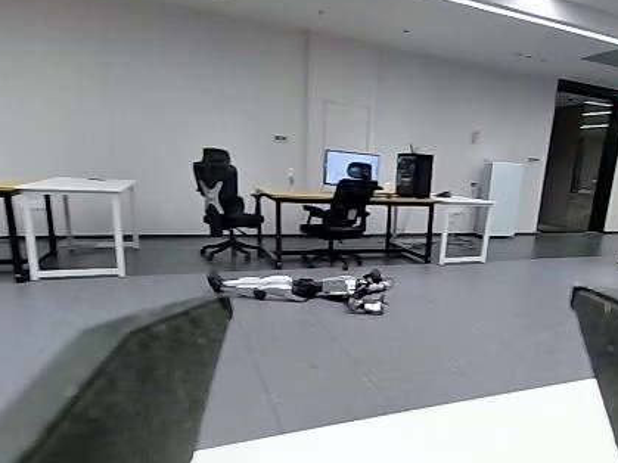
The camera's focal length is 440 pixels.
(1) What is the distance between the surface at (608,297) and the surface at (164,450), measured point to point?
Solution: approx. 8.3 centimetres
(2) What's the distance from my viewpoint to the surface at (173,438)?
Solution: approx. 7.6 centimetres
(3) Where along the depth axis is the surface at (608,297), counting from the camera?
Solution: approx. 7.6 centimetres
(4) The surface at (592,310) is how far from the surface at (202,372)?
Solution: approx. 7.7 centimetres
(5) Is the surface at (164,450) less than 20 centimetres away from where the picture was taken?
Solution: yes
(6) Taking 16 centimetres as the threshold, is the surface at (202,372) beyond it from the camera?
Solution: no
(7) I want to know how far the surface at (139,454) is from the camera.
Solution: approx. 6.7 centimetres
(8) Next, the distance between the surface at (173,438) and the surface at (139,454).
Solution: approx. 1.0 centimetres
